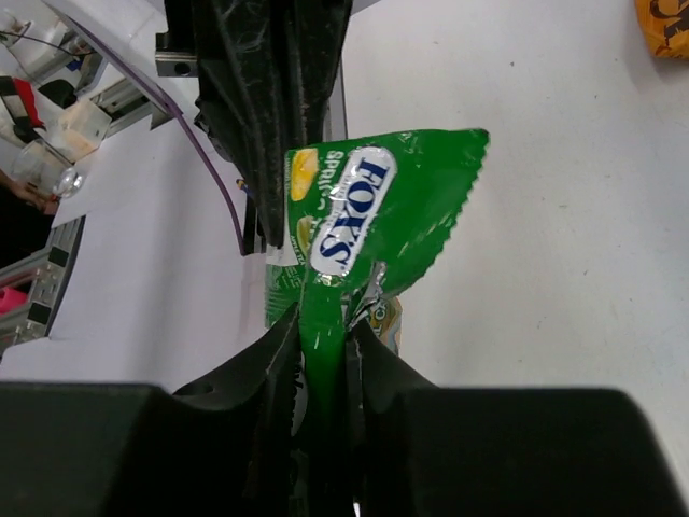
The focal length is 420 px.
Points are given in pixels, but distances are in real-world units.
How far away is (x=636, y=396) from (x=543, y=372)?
0.06 meters

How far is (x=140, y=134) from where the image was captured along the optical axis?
0.83m

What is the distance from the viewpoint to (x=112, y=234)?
0.72 m

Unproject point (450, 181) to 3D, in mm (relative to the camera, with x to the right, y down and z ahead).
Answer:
(31, -24, 123)

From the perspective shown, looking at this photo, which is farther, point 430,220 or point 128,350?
point 128,350

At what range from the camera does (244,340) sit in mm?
474

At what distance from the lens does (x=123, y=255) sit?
2.208 feet

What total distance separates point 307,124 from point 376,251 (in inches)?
2.25

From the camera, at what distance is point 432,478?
1.18 inches

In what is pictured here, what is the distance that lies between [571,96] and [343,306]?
420 millimetres

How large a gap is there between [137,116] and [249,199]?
0.48 metres

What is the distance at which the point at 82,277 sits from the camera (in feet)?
2.30

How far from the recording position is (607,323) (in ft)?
1.04

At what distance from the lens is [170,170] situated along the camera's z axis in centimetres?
72.1

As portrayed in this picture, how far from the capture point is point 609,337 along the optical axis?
312 mm

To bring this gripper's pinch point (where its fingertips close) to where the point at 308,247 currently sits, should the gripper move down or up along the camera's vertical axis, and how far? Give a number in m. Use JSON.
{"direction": "up", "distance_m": 0.022}

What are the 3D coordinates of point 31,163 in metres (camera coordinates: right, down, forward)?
(-0.637, -0.207, 0.847)

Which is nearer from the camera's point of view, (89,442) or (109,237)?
(89,442)

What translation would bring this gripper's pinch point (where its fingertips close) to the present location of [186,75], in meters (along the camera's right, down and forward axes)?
(-0.064, -0.100, 0.036)

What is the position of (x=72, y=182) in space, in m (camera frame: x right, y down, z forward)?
(-0.559, -0.169, 0.857)

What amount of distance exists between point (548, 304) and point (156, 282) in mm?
506

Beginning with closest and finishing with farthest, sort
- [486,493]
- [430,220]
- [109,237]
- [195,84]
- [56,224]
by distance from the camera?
[486,493], [430,220], [195,84], [109,237], [56,224]

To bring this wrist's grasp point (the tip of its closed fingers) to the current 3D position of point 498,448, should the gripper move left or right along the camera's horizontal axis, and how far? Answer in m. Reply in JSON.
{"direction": "right", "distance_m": 0.018}

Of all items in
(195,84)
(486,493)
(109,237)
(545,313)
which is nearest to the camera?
(486,493)

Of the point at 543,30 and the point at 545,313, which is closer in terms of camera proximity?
the point at 545,313

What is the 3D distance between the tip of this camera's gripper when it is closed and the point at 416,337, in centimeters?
24.8

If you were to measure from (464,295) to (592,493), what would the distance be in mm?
360
